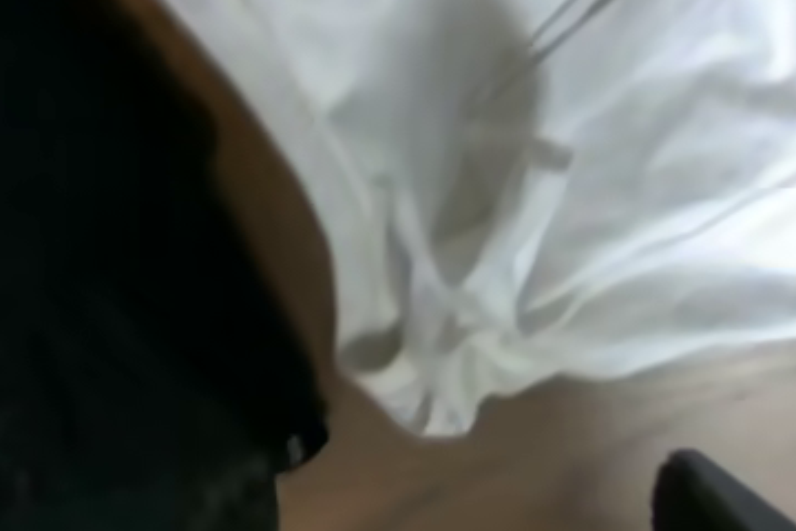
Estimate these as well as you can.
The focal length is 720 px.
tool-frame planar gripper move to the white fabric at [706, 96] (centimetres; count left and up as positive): (-7, +1)
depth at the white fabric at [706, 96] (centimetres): 22
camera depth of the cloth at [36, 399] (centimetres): 22
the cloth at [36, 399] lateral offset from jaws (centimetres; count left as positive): +13
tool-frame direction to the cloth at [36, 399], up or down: down
